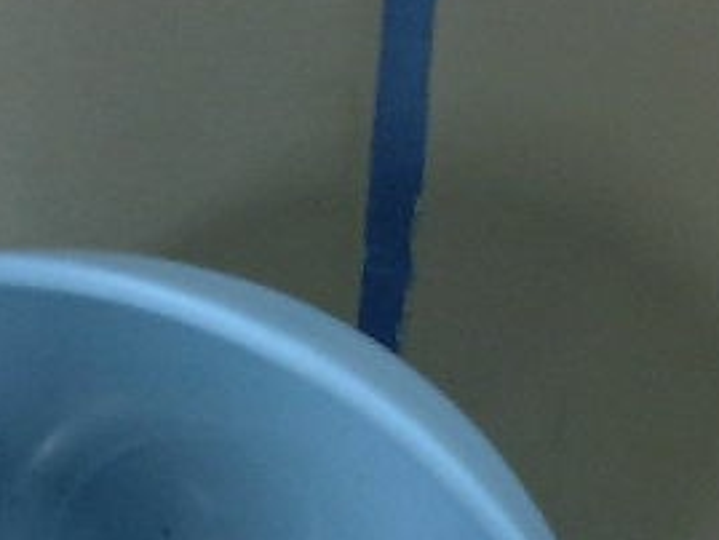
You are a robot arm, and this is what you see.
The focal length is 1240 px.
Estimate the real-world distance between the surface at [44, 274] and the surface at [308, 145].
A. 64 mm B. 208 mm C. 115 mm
A
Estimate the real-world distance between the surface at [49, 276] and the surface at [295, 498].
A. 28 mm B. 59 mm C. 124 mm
B
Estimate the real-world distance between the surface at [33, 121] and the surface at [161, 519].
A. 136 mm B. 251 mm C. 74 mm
C
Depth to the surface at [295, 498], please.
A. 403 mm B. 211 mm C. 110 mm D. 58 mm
B
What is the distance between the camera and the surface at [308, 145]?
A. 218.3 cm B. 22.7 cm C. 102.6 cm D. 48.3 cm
B
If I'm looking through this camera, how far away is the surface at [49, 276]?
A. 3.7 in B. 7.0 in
B
